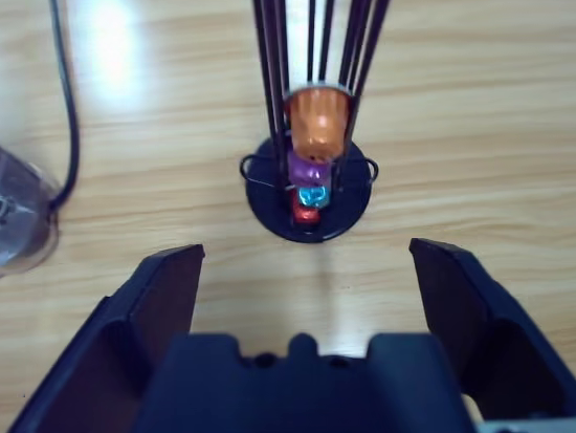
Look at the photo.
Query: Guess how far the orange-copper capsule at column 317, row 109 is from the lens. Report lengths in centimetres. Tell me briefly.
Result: In camera coordinates, the orange-copper capsule at column 317, row 109 has a depth of 14.0 cm.
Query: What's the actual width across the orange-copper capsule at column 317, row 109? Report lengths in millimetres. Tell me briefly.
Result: To fit around the orange-copper capsule at column 317, row 109, the fingers should spread 26 mm.
